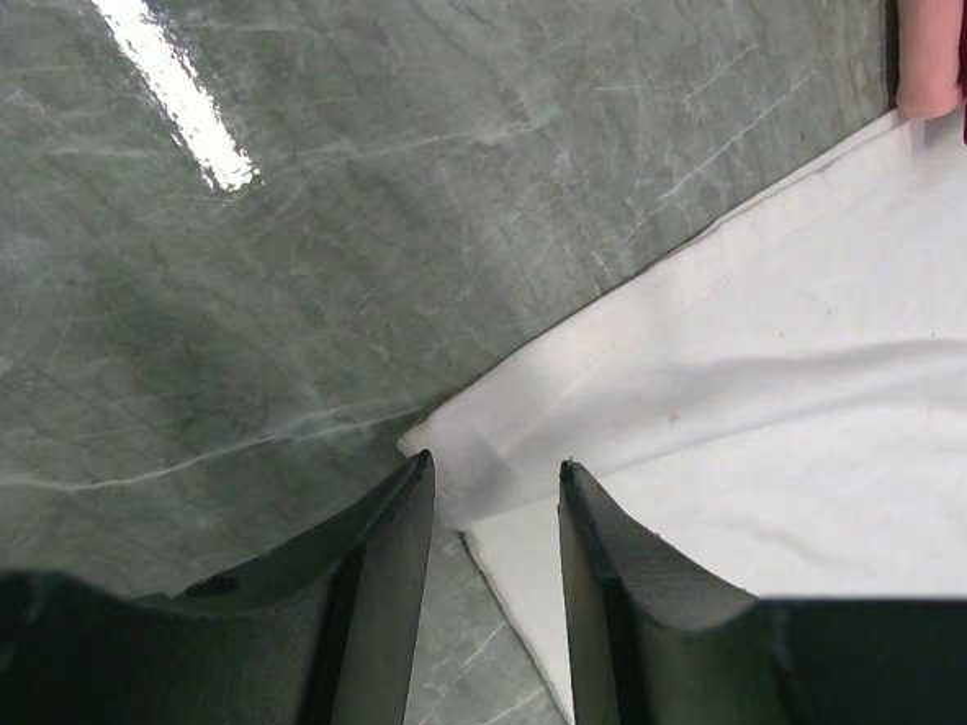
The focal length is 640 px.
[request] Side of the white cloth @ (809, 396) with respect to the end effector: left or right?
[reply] right
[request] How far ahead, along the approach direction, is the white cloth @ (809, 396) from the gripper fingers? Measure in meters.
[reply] 0.106
